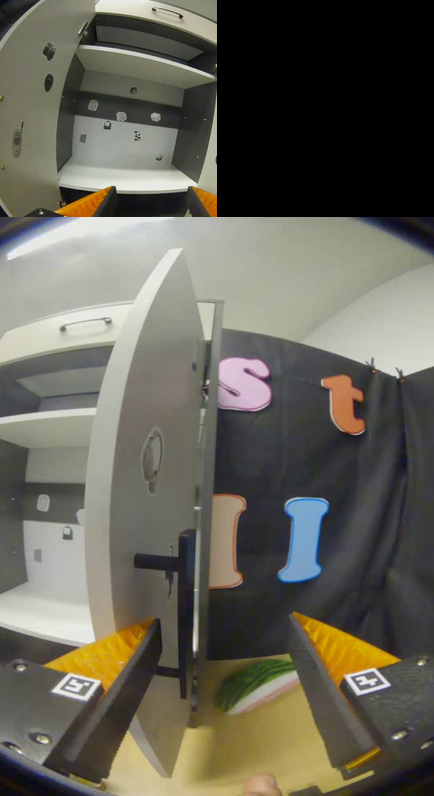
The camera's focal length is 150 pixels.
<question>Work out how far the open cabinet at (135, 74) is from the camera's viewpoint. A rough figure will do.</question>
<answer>588 mm</answer>
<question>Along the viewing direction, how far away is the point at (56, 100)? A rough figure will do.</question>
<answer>350 mm</answer>
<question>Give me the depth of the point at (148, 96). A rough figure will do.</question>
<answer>620 mm</answer>
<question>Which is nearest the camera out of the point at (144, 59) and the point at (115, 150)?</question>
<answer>The point at (144, 59)</answer>
